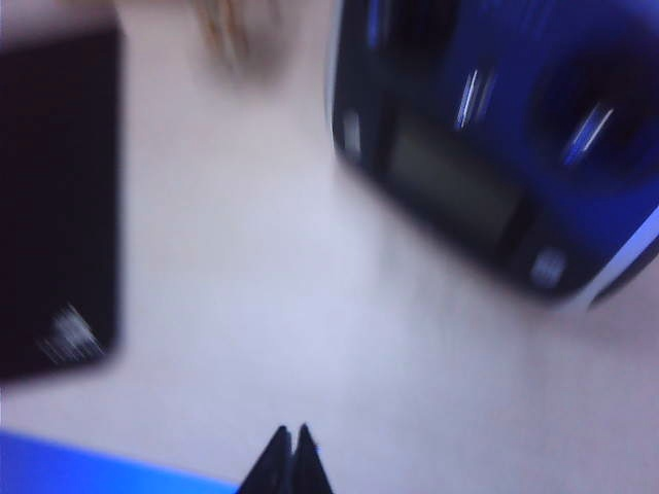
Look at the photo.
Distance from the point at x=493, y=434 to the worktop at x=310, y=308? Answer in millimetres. 111 mm
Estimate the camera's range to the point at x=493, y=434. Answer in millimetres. 224 mm
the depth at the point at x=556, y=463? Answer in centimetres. 21.7 cm
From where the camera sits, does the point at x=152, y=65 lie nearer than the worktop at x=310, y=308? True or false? false
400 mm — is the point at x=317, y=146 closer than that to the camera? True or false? true
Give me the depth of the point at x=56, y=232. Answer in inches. 11.3 in
